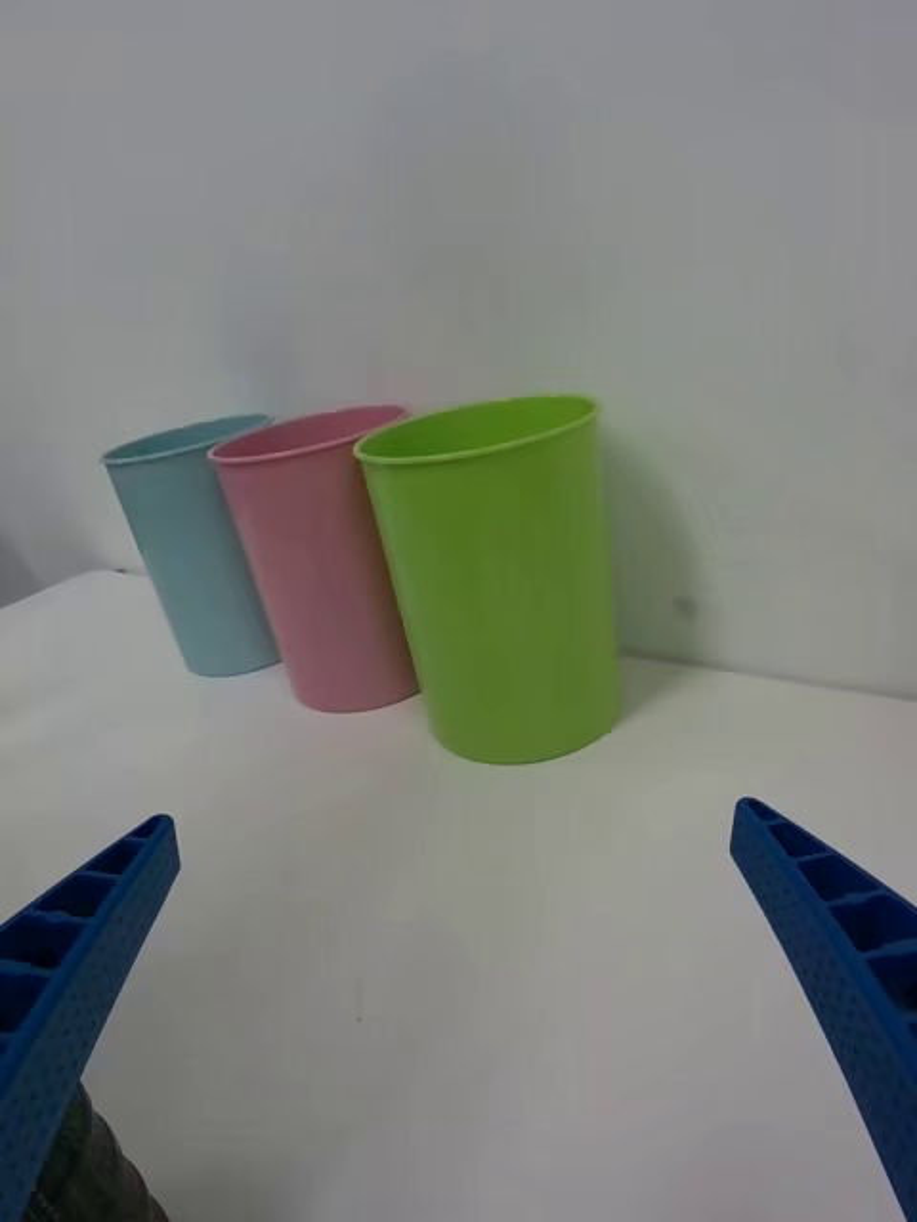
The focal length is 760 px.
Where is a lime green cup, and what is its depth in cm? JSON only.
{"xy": [501, 571], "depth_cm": 46.9}
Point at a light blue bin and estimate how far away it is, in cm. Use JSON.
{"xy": [190, 545], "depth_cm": 68.4}
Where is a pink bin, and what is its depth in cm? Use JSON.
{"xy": [323, 560], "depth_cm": 57.8}
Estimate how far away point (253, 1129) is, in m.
0.324
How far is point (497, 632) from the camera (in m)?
0.489
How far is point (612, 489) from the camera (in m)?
0.581
